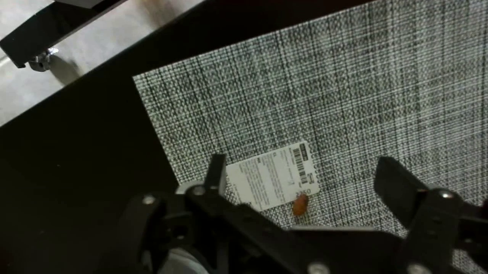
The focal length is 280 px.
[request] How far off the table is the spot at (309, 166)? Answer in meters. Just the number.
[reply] 0.000
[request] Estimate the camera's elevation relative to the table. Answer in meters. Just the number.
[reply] 0.179
